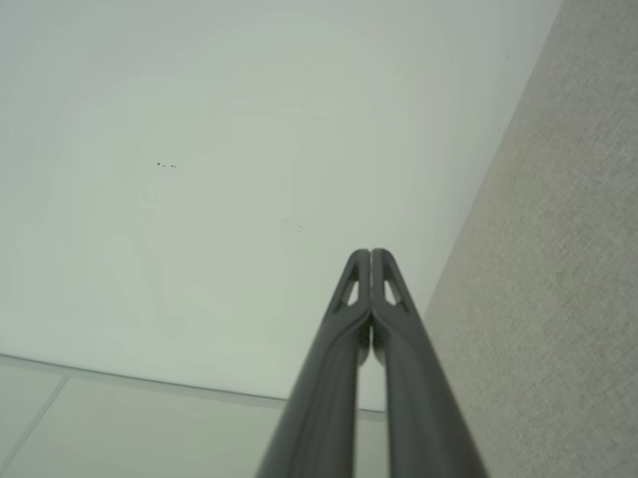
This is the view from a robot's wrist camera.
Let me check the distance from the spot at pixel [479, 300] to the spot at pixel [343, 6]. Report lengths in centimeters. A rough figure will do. 42 cm
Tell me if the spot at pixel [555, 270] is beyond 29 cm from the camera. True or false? False
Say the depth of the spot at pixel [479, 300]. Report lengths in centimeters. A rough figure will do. 33 cm
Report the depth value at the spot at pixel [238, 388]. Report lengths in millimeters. 994 mm
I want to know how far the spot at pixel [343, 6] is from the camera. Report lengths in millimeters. 476 mm
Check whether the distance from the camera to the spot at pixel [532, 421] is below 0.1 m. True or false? False
